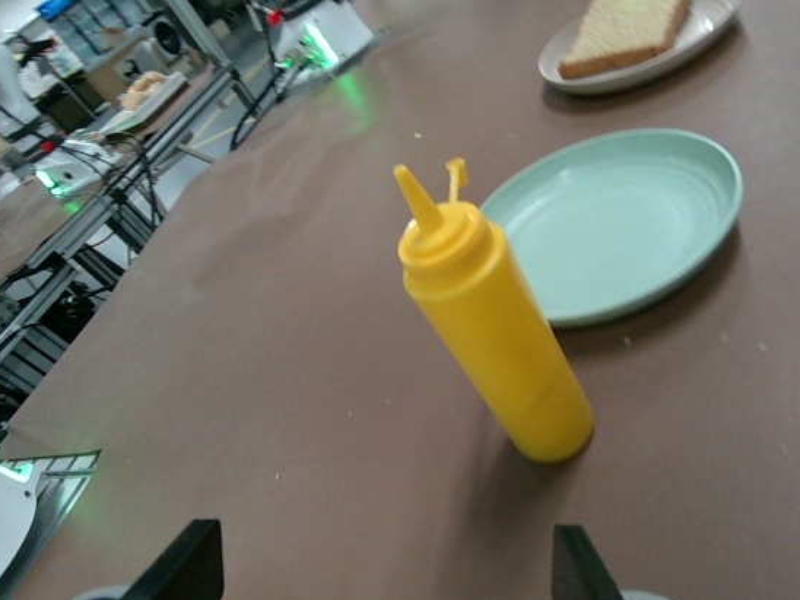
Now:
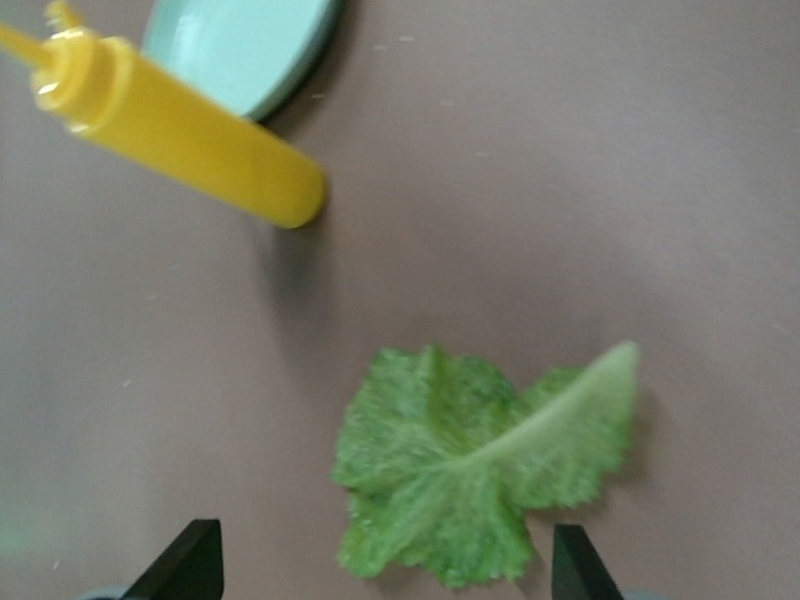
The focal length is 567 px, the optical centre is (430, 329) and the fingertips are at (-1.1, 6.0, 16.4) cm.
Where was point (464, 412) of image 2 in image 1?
out of view
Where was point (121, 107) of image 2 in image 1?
[466, 294]
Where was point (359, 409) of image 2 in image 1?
out of view
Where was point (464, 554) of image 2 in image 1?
out of view
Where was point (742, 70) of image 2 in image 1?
out of view
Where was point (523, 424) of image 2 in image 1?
out of view
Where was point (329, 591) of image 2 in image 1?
out of view
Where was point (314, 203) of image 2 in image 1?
[566, 451]
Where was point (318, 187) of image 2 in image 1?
[581, 438]
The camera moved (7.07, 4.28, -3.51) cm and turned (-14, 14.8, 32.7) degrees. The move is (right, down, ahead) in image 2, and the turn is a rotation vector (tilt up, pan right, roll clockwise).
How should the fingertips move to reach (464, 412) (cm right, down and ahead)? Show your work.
In image 1: out of view, so can't triangulate
Depth by eye ≈ 26.7 cm
Right of the camera = (x - centre x) * depth / focal length = (464 - 430) * 26.7 / 567 = 1.6 cm
Down from the camera = (y - centre y) * depth / focal length = (412 - 329) * 26.7 / 567 = 3.9 cm
From the fingertips = (right, down, depth) - fingertips = (1.6, 3.9, 26.7) - (-1.1, 6.0, 16.4) = (2.7, -2.1, 10.3) cm
Would closing now pinch that exact spot? no
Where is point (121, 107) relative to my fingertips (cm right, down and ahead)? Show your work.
In image 1: (466, 294)
Lens distortion: small
Corrected for the turn = (466, 294) rotated by (14, -14.8, -32.7) degrees = (256, 182)
Parallax in x = 256 - 121 = 135 px
Pixels from centre = 256 - 430 = -174 px
Depth = (focal length * move right - pixels from centre * move ahead) / parallax = (567 * 7.07 - (-174) * (-3.51)) / 135 = (4008.69 - 610.74) / 135 = 3397.95 / 135 = 25.2 cm
Right of the camera ≈ -13.9 cm
Down from the camera ≈ -10.0 cm
From the fingertips = (right, down, depth) - fingertips = (-13.9, -10.0, 25.2) - (-1.1, 6.0, 16.4) = (-12.8, -16.0, 8.8) cm
Would closing now pinch that exact spot? no
